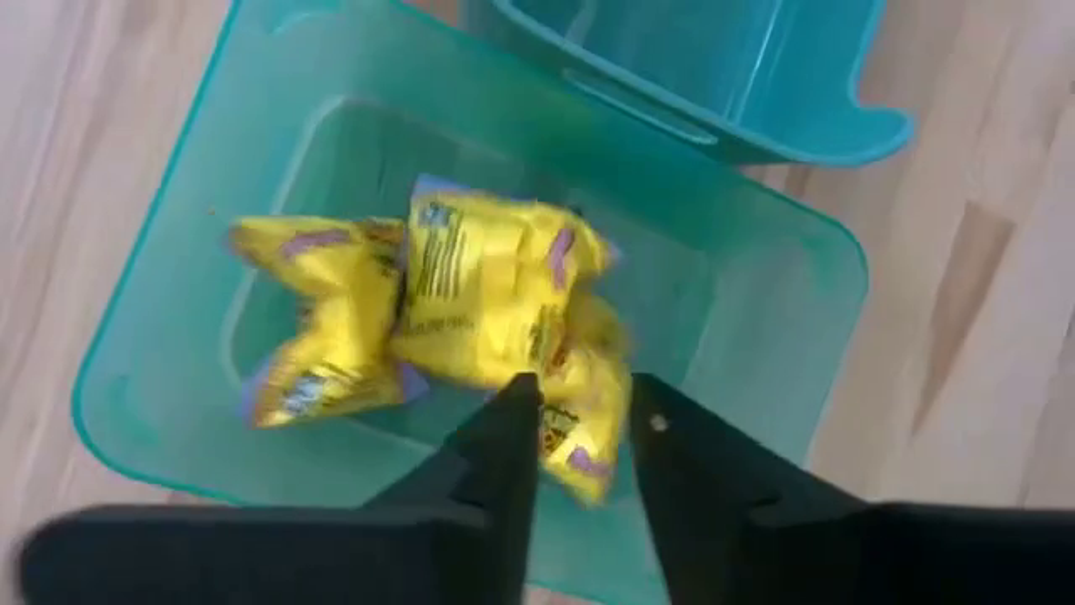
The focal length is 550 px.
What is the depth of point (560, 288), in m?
0.132
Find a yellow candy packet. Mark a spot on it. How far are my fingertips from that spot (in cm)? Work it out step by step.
Where the fingertips would meet: at (591, 402), depth: about 11.0 cm
Yellow candy packet: at (330, 377), depth: about 14.0 cm
Forward = object depth - fingertip depth = 14.0 - 11.0 = 3.0 cm
Right of the fingertips: about -6.5 cm
Down from the fingertips: about -0.1 cm
Straight-line distance = sqrt(forward^2 + right^2 + down^2) = sqrt(3.0^2 + (-6.5)^2 + (-0.1)^2) = 7.2 cm
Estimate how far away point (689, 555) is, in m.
0.075
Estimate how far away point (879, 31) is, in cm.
23.5
